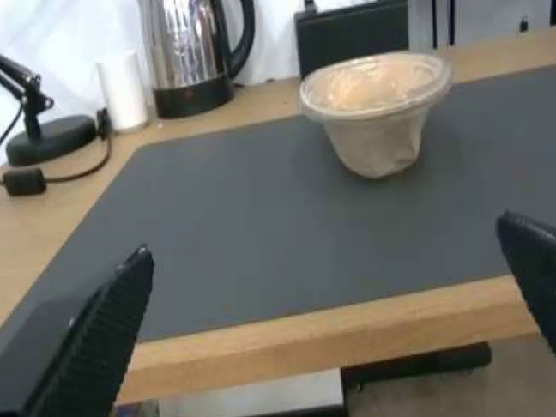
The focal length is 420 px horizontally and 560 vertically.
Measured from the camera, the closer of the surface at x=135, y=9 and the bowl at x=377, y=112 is the bowl at x=377, y=112.
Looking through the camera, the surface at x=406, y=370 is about 1208 mm away.
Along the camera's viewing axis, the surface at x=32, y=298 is 353 mm out.
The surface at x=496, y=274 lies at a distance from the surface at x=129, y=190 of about 402 mm.
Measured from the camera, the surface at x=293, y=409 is 1163 mm away.
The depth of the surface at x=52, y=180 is 587 mm.
